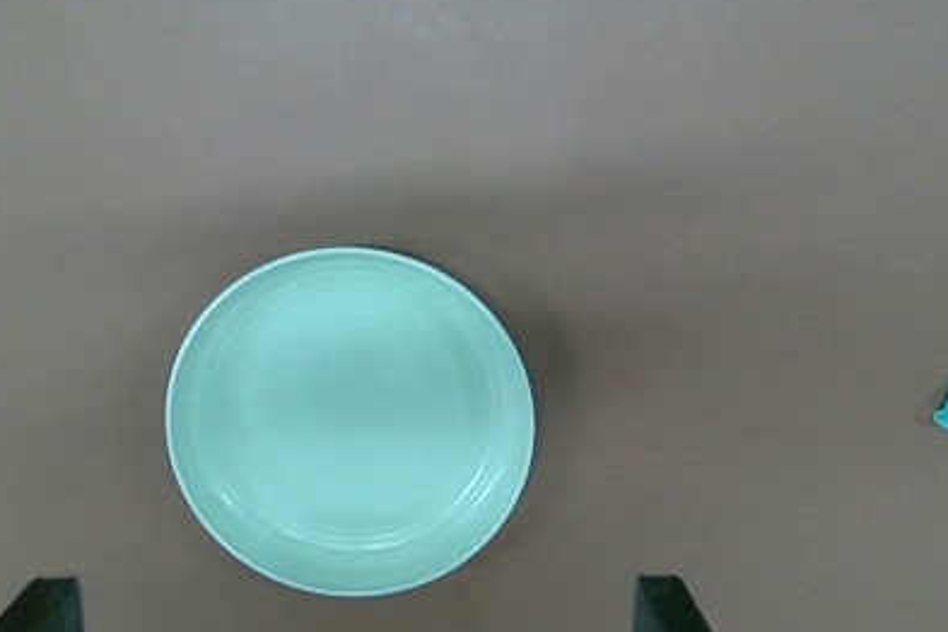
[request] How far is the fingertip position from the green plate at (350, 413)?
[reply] Approximately 36.0 centimetres.
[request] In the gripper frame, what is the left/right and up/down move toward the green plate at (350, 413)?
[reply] Left: 2.9 centimetres; down: 6.3 centimetres.
